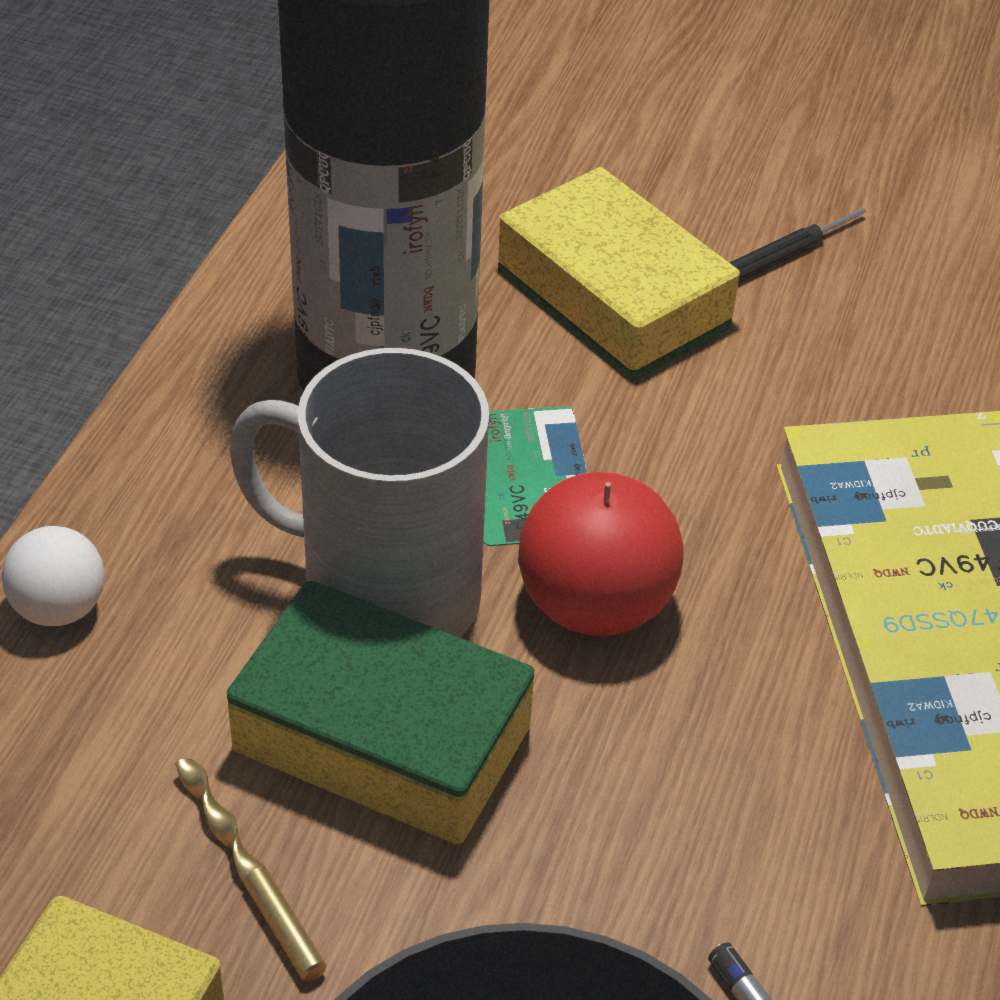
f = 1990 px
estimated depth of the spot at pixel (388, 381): 83.3 cm
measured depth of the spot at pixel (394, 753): 77.0 cm
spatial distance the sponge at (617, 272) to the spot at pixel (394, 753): 30.9 cm
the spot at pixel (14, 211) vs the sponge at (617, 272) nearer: The sponge at (617, 272)
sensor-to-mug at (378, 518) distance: 78.7 cm
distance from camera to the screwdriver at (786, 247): 103.8 cm
